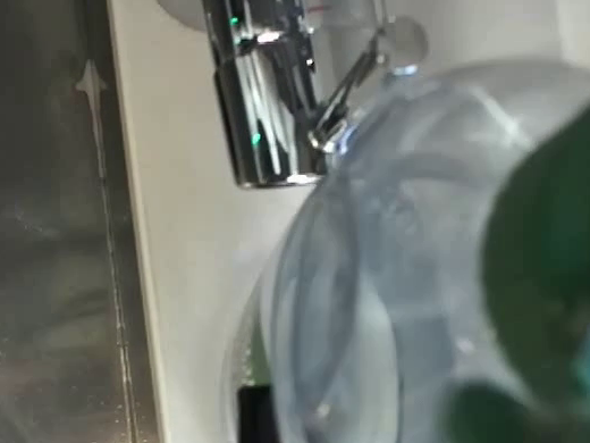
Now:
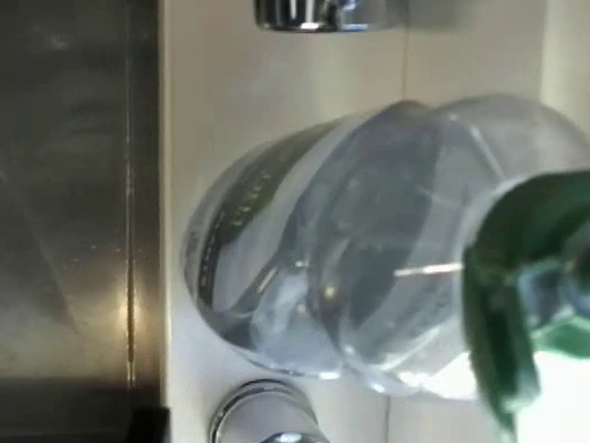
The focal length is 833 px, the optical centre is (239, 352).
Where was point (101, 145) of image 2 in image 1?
[92, 334]
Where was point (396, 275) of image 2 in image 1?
moved
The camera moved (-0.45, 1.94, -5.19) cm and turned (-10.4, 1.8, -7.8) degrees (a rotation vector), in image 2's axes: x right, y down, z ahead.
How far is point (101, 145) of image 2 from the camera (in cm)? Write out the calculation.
In image 1: (92, 334)
Lens distortion: small
Without the rotation = (92, 334) rotated by (10.4, -1.8, 7.8) degrees = (76, 158)
Disparity in x = 76 - 101 = -25 px
Pixels from centre = 76 - 239 = -163 px
Depth = (focal length × move right - pixels from centre × move ahead) / disparity = (833 × (-0.45) - (-163) × (-5.19)) / (-25) = (-374.85 - 845.97) / (-25) = -1220.82 / (-25) = 48.8 cm
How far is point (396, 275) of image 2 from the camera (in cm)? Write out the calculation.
In image 1: it moved, so can't triangulate
Depth by eye ≈ 15.0 cm
